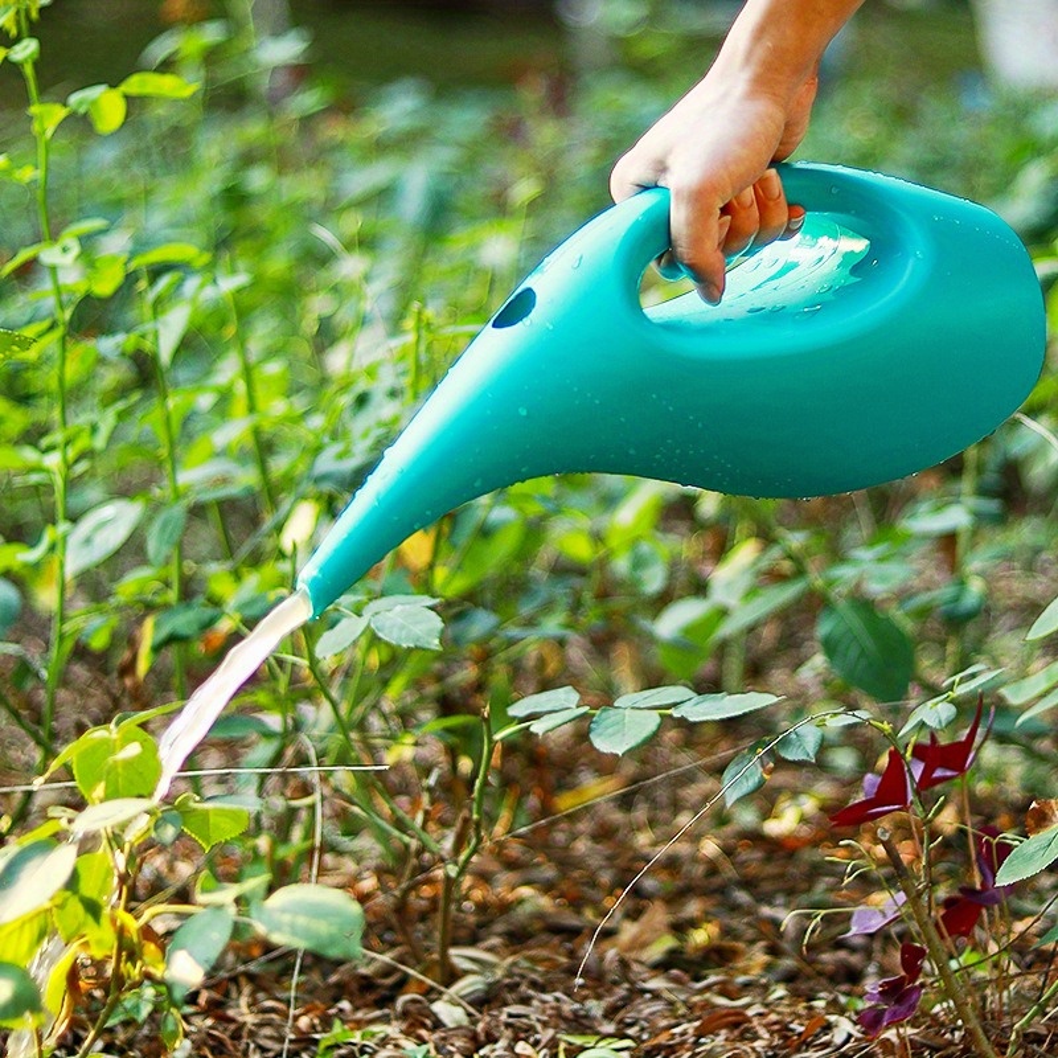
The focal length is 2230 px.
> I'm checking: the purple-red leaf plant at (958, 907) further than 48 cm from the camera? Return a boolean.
True
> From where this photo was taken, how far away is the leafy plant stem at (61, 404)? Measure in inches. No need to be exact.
Depth: 48 in.
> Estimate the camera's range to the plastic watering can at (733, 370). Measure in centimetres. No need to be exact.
Depth: 105 cm.
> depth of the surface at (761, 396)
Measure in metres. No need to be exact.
Around 1.06 m.
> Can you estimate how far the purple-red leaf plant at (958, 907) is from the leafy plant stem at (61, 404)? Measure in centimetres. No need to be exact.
54 cm
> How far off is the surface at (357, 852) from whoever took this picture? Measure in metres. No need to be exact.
Estimated at 1.37 m.
